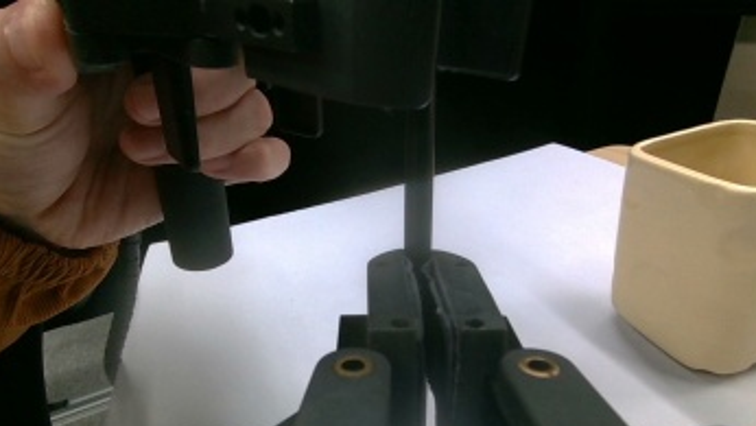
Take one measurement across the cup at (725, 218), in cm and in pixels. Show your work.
Actual size ~ 13.5 cm
Edge pixels: (725, 121), (725, 372)
Size in pixels = 372 - 121 = 251 px
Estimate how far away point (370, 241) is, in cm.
43.6
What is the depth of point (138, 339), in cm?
35.8
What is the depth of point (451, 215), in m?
0.457
